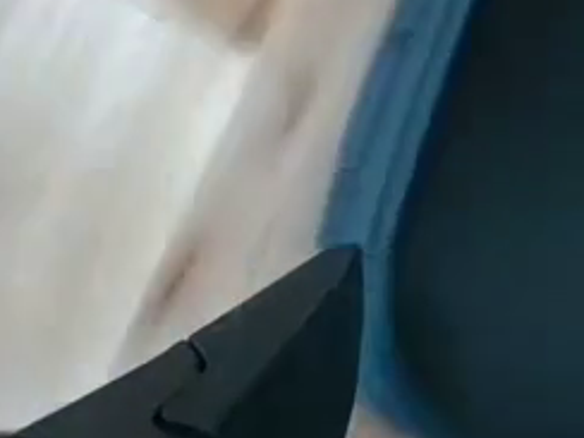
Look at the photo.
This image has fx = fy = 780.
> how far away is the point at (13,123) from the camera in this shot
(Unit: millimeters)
about 135 millimeters
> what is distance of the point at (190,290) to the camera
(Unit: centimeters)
about 14.9 centimeters
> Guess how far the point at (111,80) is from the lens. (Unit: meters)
about 0.140 meters
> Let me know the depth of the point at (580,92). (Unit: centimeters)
about 17.4 centimeters
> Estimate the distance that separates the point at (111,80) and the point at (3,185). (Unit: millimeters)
about 23 millimeters
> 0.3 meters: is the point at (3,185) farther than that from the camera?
no
